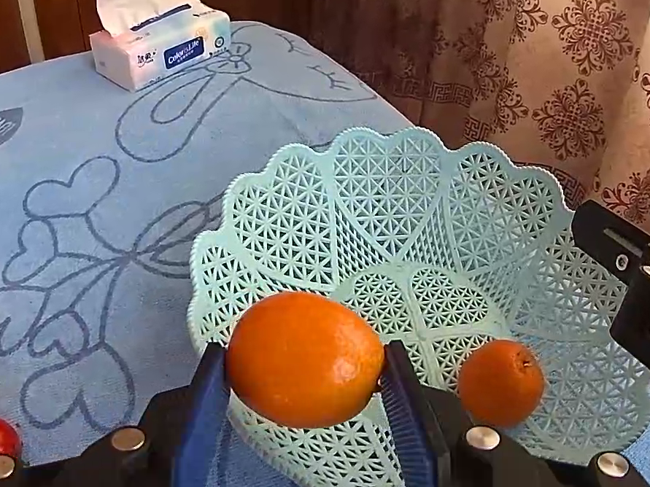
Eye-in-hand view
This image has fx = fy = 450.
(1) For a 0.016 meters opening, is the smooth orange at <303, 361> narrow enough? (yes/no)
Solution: no
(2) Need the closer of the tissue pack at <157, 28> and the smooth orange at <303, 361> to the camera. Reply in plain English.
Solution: Comparing the tissue pack at <157, 28> with the smooth orange at <303, 361>, the nearer to the camera is the smooth orange.
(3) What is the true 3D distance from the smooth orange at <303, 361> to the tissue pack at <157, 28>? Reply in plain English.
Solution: The distance from the smooth orange at <303, 361> to the tissue pack at <157, 28> is 40 centimeters.
